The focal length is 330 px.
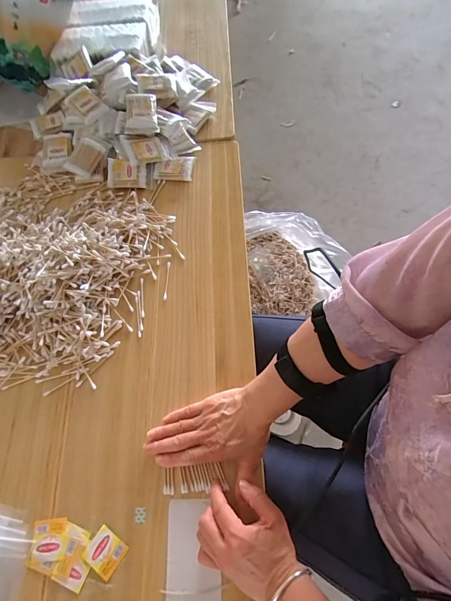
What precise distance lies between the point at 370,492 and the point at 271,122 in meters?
1.547

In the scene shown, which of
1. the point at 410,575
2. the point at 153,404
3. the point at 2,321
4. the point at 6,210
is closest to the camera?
the point at 410,575

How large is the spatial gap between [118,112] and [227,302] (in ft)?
1.602

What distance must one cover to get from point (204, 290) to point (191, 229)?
13.5 centimetres

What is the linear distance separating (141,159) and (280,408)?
0.551m

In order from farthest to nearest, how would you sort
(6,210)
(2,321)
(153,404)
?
(6,210)
(2,321)
(153,404)

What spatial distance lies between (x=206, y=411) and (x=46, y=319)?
0.305 meters

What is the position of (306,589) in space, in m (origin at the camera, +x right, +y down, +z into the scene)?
(0.083, 0.296, 0.333)

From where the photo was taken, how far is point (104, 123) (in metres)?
0.681

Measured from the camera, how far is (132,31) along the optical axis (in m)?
0.779

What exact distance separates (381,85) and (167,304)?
5.247 ft

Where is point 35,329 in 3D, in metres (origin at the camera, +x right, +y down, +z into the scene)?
(-0.307, 0.047, 0.524)

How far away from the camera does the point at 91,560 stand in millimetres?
412

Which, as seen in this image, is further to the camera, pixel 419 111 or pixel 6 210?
pixel 419 111

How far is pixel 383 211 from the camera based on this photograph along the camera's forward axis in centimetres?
128.9

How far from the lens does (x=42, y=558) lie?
41.6cm

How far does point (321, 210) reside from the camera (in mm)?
1309

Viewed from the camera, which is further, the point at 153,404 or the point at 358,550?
the point at 153,404

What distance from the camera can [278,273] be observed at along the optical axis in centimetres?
105.6

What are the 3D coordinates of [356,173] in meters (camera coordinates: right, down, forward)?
(0.551, -0.534, 1.365)

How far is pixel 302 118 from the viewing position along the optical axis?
148.7 cm

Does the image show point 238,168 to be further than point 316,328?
Yes

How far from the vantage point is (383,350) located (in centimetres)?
31.5
